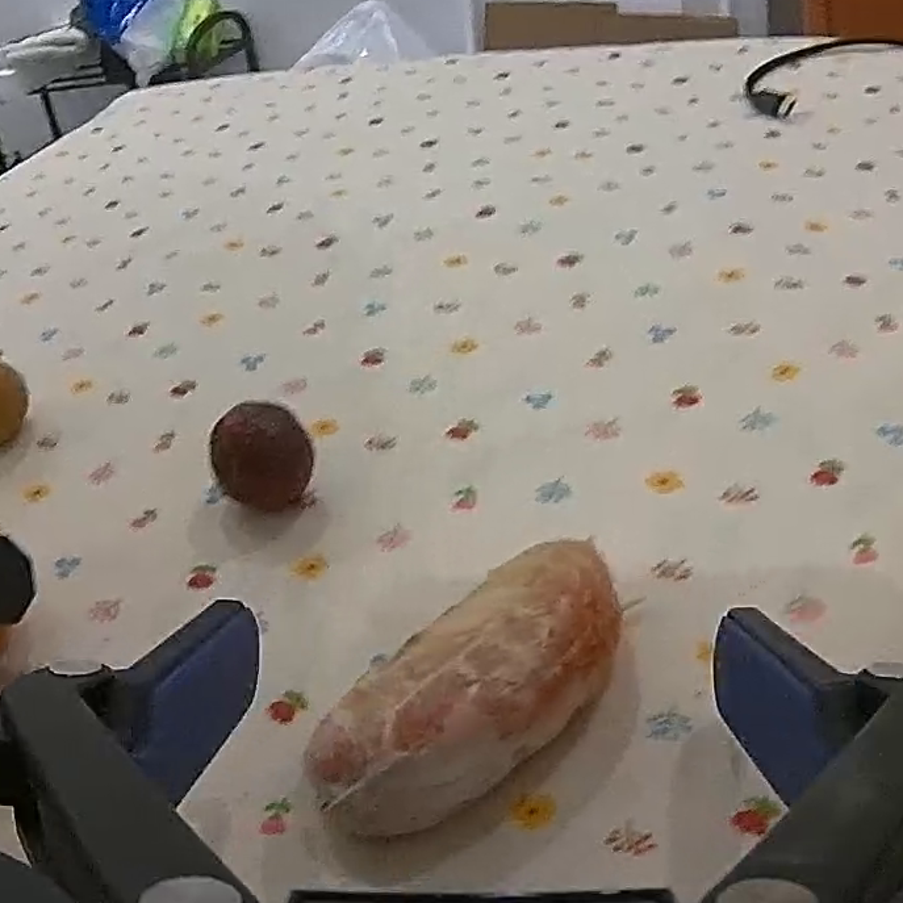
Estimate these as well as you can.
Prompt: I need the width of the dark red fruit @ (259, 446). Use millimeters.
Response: 24 millimeters

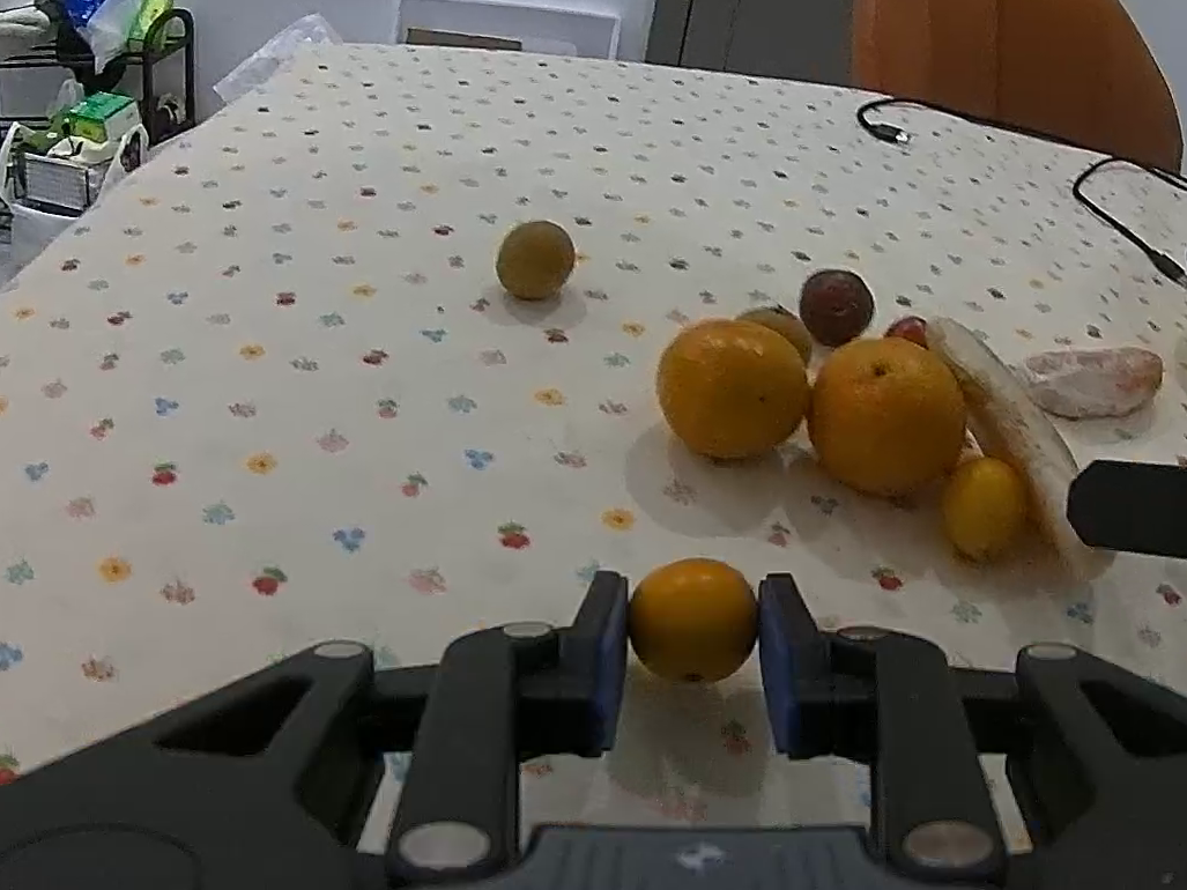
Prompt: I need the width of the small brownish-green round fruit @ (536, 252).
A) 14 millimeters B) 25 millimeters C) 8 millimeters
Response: B

